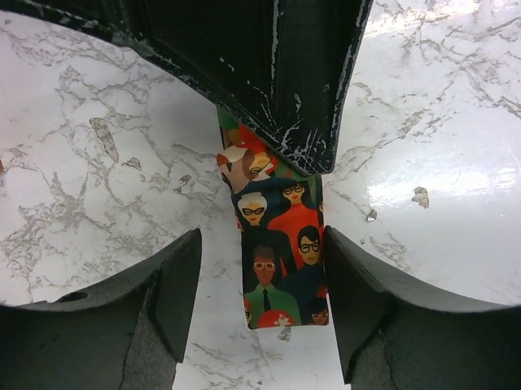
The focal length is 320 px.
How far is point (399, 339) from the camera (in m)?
0.07
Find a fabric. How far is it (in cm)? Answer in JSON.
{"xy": [278, 202], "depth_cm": 13.1}
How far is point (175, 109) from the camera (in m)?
0.17
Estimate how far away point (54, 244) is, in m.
0.19
